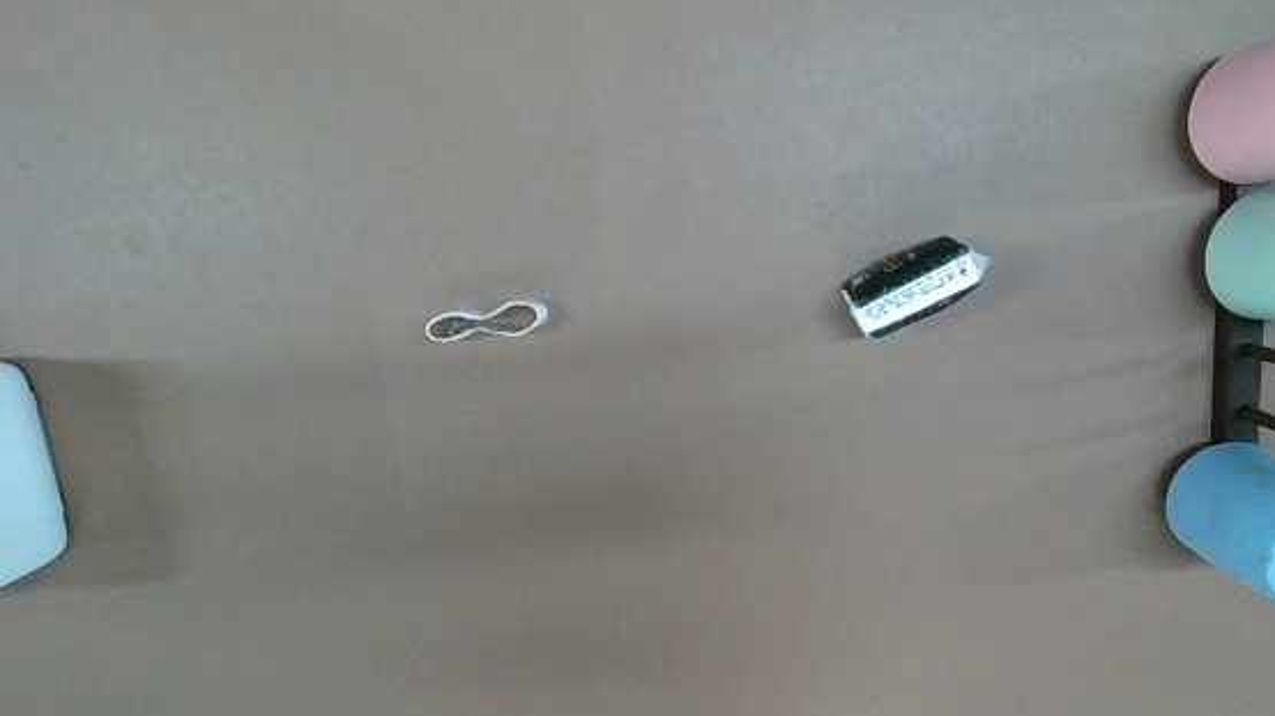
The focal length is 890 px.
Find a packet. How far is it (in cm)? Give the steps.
Pixel: (912, 286)
Edges: (850, 311), (982, 255)
Size in the image = √((982 - 850)² + (311 - 255)²) = 143 px
Real size ≈ 8.2 cm
Distance from the camera = focal length · real size / size in the image = 890 · 8.2 / 143 = 51.0 cm
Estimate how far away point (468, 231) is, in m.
0.55
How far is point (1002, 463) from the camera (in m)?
0.58
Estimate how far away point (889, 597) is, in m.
0.61
